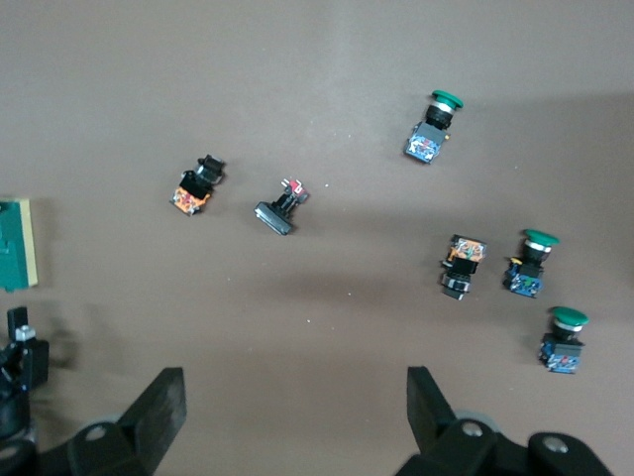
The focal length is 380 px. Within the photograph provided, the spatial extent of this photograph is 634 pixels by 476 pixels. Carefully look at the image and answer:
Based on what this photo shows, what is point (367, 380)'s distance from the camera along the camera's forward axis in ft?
1.73

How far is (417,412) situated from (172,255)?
44.7 cm

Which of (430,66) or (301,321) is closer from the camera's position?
(430,66)

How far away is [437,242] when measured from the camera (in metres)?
0.48

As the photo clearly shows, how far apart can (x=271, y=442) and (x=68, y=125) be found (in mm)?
516

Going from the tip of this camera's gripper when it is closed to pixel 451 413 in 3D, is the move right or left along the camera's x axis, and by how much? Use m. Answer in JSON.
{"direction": "right", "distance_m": 0.051}

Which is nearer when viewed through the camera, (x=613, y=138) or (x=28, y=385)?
(x=613, y=138)

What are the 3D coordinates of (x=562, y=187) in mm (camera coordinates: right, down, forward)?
(293, -62, 459)

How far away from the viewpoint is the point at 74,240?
52.0 cm

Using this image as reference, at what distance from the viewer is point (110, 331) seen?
0.54 metres

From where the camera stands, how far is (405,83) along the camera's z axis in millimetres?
450

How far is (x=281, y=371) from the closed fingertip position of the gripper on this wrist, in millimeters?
393

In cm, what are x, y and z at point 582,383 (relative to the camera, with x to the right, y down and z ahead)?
(35.1, 19.1, 50.5)

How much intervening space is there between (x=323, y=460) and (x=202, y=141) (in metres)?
0.48

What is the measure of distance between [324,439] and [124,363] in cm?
31.0

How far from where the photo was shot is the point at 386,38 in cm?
44.1

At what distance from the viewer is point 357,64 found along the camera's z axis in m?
0.45

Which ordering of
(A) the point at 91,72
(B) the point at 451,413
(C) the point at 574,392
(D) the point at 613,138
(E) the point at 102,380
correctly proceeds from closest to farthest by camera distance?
(B) the point at 451,413 → (D) the point at 613,138 → (A) the point at 91,72 → (C) the point at 574,392 → (E) the point at 102,380

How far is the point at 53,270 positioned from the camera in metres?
0.53

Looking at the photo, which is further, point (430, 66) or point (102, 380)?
point (102, 380)

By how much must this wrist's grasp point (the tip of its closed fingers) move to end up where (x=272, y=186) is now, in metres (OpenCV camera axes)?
(-0.048, -0.126, 0.321)

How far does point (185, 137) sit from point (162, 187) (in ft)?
0.24

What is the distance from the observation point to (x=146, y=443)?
117mm

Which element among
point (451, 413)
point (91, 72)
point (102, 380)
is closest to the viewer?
point (451, 413)

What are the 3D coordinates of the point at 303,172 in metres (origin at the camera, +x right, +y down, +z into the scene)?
(-0.020, -0.084, 0.478)

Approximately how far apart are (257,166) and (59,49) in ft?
0.93

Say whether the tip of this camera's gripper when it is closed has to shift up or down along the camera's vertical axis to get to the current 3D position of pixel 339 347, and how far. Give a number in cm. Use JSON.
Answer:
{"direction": "down", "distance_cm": 8.7}
